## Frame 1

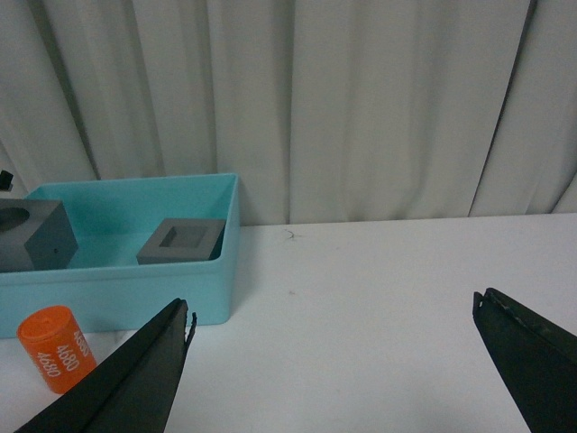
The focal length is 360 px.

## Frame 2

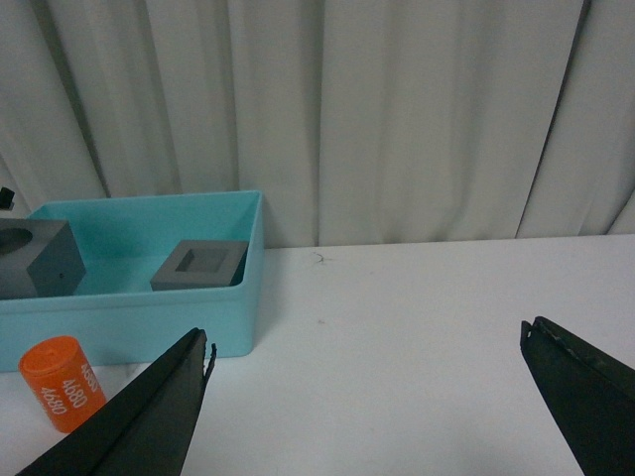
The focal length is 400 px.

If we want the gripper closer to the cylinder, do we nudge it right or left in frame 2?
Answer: left
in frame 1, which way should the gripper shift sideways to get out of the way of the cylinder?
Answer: right
